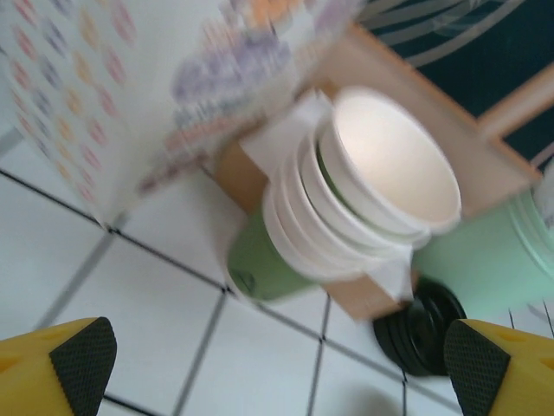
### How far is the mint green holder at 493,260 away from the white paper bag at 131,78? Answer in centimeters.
roughly 34.3 cm

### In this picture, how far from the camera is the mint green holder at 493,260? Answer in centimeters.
roughly 32.7 cm

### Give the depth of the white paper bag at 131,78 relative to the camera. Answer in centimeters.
roughly 15.7 cm

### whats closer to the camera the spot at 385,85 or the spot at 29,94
the spot at 29,94

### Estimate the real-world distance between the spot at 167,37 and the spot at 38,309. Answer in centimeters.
roughly 18.5 cm

